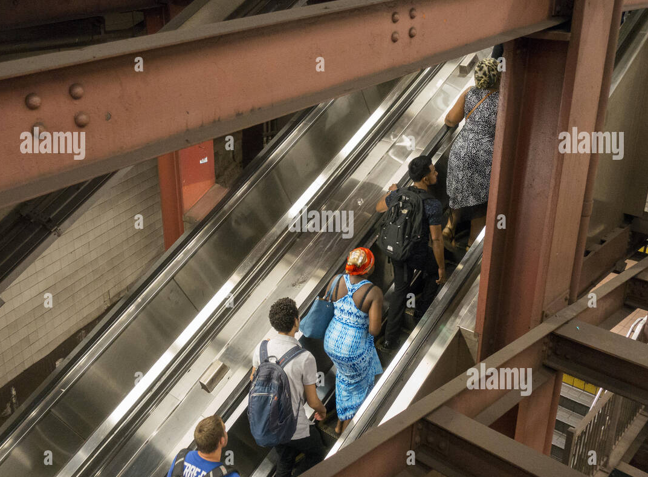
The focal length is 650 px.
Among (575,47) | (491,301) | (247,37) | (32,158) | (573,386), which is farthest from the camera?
(573,386)

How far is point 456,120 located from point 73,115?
4515 millimetres

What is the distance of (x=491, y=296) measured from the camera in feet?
14.4

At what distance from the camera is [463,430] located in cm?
312

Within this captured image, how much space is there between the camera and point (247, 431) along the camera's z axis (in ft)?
16.6

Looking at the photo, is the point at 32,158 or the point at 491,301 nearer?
the point at 32,158

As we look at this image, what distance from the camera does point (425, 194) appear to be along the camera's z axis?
504 centimetres

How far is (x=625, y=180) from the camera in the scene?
6004 mm

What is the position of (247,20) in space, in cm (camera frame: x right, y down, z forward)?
(-25, -73, 219)

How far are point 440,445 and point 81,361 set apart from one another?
3.08 m

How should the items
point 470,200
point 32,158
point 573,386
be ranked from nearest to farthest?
point 32,158 < point 470,200 < point 573,386

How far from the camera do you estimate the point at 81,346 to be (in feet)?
16.9

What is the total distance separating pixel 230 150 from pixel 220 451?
6.56 meters

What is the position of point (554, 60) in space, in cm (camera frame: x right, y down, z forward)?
(136, -105, 387)

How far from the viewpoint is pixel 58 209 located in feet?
16.1

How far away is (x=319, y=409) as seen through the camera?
4389 mm

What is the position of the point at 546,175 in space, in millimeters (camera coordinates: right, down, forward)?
(1371, -388, 4038)

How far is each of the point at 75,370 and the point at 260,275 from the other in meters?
1.67

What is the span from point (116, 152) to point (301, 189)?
4471mm

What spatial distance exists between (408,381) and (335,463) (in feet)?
6.71

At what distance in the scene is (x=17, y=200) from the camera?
169 cm

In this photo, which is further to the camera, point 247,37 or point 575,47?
point 575,47

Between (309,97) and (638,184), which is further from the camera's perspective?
(638,184)
